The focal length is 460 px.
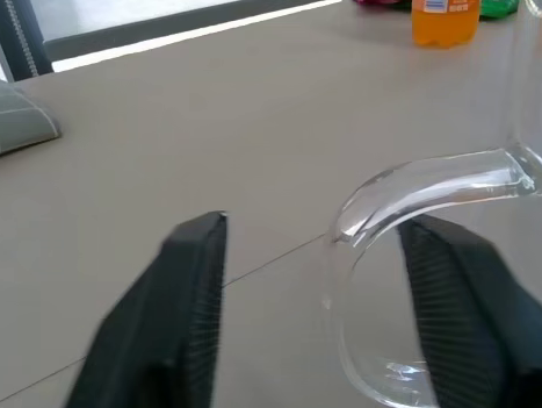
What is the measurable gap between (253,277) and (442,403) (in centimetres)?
10.6

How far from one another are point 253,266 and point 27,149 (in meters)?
0.230

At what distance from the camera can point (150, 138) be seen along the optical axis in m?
0.318

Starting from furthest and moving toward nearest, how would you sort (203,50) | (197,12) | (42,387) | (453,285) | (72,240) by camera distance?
1. (197,12)
2. (203,50)
3. (72,240)
4. (42,387)
5. (453,285)

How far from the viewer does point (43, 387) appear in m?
0.154

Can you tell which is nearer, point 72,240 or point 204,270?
point 204,270

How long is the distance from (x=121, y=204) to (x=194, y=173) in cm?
4.5

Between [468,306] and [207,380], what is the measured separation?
0.138ft

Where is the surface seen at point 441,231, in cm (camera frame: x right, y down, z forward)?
(3.2, 0.5, 8.7)

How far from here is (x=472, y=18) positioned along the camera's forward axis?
16.65 inches

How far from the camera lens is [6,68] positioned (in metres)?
0.590

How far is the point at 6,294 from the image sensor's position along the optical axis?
196 mm

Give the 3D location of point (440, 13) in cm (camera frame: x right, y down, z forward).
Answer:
(15.7, -17.7, 41.8)

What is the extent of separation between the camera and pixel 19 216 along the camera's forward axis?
250mm

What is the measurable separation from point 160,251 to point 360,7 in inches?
23.36

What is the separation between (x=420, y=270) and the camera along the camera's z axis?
0.299 ft

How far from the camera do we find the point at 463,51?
40.8cm

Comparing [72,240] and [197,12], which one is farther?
[197,12]

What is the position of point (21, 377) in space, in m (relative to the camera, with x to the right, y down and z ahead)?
(-0.087, 0.061, 0.159)

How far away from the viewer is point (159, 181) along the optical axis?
26.6 cm

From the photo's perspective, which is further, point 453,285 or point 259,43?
point 259,43

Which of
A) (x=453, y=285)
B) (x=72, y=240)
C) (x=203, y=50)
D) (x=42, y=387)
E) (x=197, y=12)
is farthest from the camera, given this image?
(x=197, y=12)

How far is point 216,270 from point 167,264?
11 millimetres
